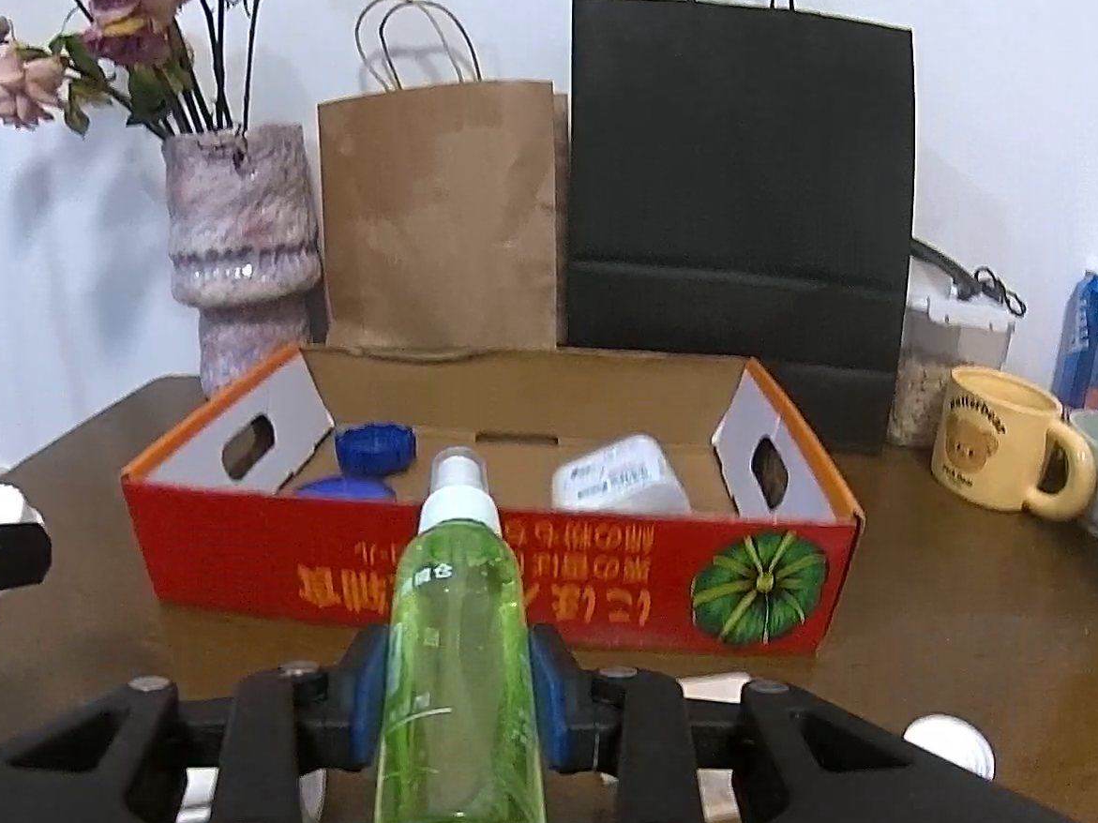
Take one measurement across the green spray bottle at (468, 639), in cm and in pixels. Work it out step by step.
Actual span ~ 2.7 cm
Endpoints: (388, 639), (529, 639)
Span in pixels = 529 - 388 = 141 px
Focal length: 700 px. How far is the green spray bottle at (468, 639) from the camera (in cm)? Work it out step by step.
Depth = focal length * actual span / span in pixels = 700 * 2.7 / 141 = 13.4 cm
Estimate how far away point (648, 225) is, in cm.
45.7
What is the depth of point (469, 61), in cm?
52.8
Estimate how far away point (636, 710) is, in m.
0.087
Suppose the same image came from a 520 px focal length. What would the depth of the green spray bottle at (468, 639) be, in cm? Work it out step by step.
Depth = focal length * actual span / span in pixels = 520 * 2.7 / 141 = 10.0 cm
